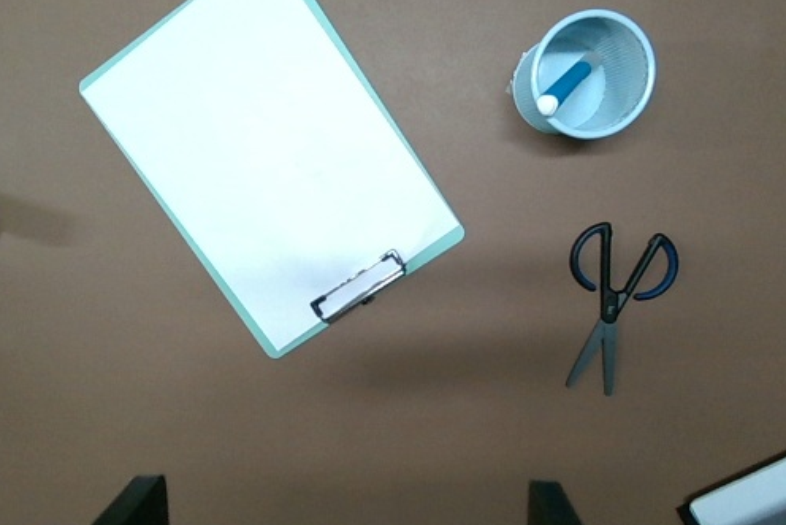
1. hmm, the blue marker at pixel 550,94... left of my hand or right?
Right, I think.
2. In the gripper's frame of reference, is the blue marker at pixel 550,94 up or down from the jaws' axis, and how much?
You'd move 16.0 centimetres up.
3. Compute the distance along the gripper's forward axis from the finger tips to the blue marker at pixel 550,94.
The blue marker at pixel 550,94 is 32.6 centimetres ahead.
